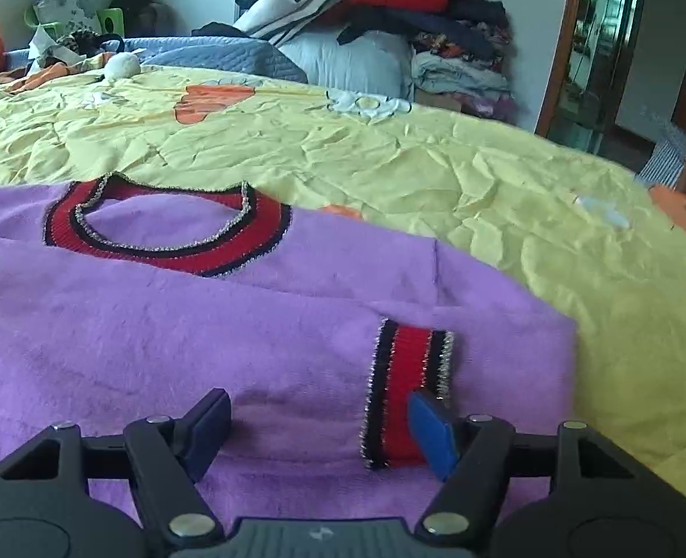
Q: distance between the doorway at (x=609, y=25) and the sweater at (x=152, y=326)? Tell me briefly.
~447.9 cm
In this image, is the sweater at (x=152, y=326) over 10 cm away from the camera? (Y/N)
Y
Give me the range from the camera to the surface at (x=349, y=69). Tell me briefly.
About 161.3 cm from the camera.
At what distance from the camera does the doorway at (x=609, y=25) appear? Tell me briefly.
Roughly 294.3 cm.
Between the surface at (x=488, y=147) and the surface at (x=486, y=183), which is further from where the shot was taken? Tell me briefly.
My answer is the surface at (x=488, y=147).
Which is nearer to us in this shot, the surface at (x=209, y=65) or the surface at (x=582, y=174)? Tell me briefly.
The surface at (x=582, y=174) is closest.
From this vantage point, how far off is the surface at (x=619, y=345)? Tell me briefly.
It's about 20.9 cm away.
